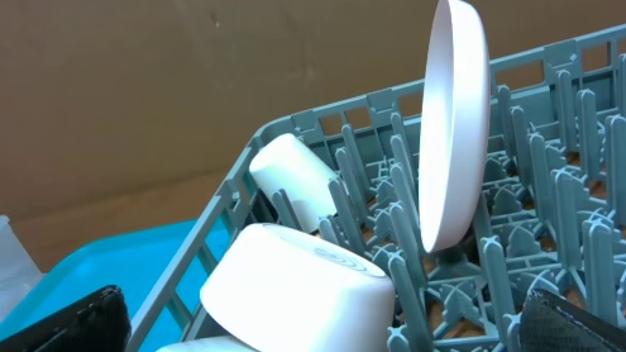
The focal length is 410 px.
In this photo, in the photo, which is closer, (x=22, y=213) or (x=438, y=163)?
(x=438, y=163)

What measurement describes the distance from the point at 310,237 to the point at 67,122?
2.078 feet

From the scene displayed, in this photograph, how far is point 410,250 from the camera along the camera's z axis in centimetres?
28.9

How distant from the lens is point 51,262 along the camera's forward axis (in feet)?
2.067

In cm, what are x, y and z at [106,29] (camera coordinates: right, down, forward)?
(-31.1, -22.1, 61.5)

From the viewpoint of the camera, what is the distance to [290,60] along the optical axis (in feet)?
1.929

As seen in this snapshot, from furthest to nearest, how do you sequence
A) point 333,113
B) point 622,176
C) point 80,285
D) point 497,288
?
point 80,285 → point 333,113 → point 622,176 → point 497,288

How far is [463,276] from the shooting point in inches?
12.19

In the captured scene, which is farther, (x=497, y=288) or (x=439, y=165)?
(x=439, y=165)

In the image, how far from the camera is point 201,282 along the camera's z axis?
0.438 m

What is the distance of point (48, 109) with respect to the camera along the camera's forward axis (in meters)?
0.717

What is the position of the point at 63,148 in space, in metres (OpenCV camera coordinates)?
(-0.457, -0.051, 0.759)

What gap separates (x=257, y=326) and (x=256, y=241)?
0.148ft

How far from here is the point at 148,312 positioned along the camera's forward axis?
10.19 inches

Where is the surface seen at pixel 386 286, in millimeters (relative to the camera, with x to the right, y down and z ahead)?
(41, 61, 228)

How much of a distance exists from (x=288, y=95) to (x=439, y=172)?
0.321m

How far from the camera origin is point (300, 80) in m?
0.602

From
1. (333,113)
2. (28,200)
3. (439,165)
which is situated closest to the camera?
(439,165)

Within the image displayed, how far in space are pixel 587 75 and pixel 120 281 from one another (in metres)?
0.562

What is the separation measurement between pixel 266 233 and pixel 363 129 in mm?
278

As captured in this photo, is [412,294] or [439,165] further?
[439,165]

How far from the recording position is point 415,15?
525mm

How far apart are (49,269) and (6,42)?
37.0cm
